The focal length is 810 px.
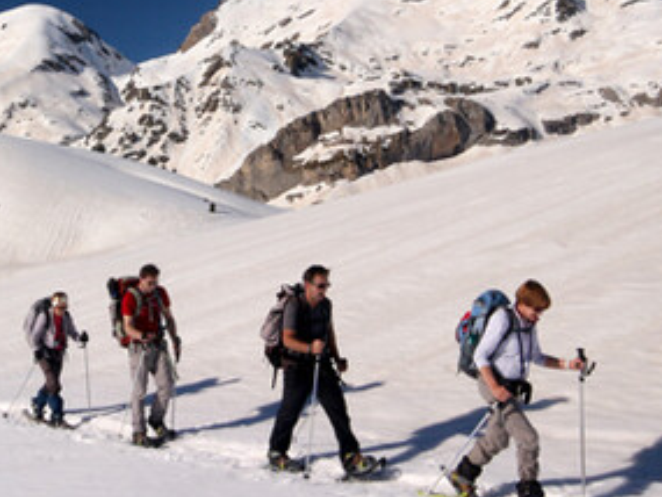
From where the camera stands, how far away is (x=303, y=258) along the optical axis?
23.6 meters

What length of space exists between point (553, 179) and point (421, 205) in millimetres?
4218

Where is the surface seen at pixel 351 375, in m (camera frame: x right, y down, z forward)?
(0.30, 2.09, 13.94)

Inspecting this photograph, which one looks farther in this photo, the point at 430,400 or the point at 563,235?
the point at 563,235

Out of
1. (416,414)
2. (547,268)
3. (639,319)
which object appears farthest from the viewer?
(547,268)

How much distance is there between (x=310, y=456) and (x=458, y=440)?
1.95 m

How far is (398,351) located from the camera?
14.7 metres

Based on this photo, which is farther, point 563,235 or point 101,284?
point 101,284

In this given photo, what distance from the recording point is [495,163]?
33643mm

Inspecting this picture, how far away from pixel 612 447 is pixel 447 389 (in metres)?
3.30

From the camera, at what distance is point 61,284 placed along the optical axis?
2981 cm

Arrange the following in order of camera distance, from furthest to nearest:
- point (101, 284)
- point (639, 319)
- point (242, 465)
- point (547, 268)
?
point (101, 284) > point (547, 268) > point (639, 319) > point (242, 465)

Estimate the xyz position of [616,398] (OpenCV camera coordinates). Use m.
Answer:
(3.75, 1.95, 11.51)

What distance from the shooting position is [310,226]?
29.3 meters

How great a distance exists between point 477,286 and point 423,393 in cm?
531

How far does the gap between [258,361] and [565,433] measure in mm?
6810

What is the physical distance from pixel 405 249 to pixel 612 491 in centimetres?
1355

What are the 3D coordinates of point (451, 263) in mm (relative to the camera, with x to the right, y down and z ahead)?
(2746, 309, 19356)

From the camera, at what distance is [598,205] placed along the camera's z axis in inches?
854

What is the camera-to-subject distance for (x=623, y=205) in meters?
21.2

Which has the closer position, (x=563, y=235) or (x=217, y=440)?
(x=217, y=440)

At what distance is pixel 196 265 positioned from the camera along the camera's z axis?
26995 millimetres

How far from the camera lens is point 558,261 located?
58.8ft
